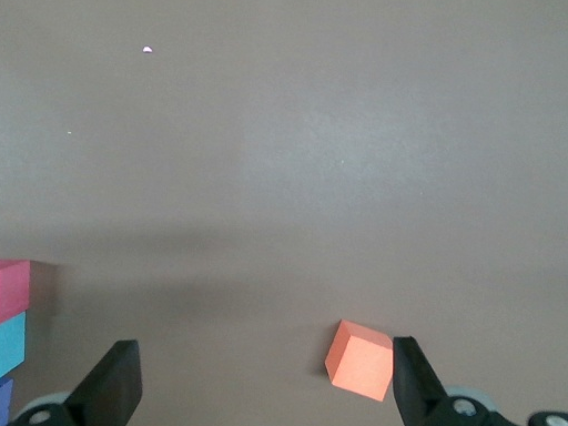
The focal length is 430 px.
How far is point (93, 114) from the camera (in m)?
0.513
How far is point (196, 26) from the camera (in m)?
0.520
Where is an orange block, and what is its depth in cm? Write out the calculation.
Location: (358, 359)
Edges: (350, 391), (372, 329)
Apparent size = √((372 - 350)² + (391 - 329)²) = 66 px
True size ≈ 7.5 cm
Depth = focal length × true size / apparent size = 430 × 7.5 / 66 = 48.9 cm
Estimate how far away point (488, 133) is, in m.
0.543
